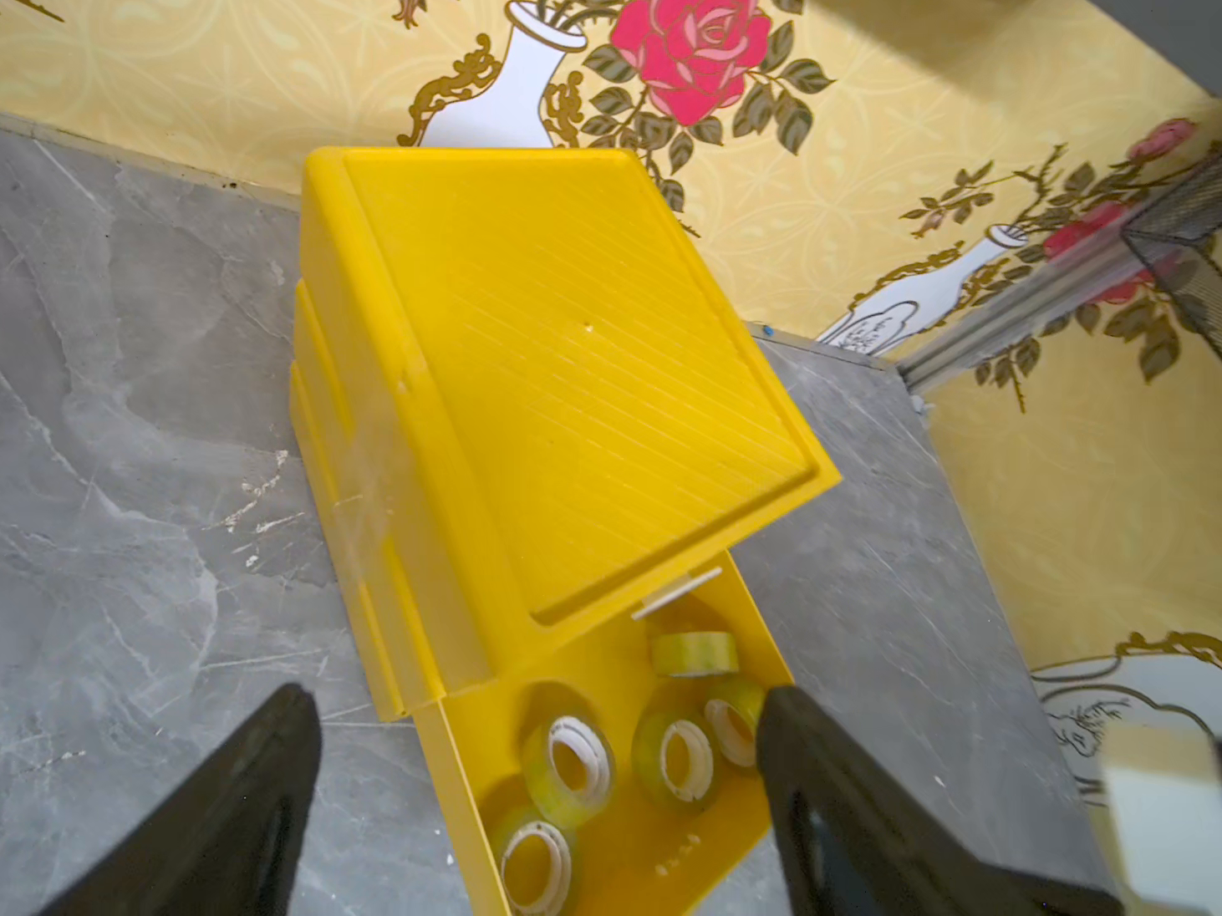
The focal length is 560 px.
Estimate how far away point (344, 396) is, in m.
0.25
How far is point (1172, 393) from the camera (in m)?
0.57
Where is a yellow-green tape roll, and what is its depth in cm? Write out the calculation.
Location: (702, 653)
Opposite edges: (651, 654), (736, 654)
Size in pixels = 736 − 651 = 85 px
Real size ≈ 4.8 cm
Depth = focal length × real size / size in pixels = 560 × 4.8 / 85 = 31.6 cm
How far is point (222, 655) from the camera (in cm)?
32.5
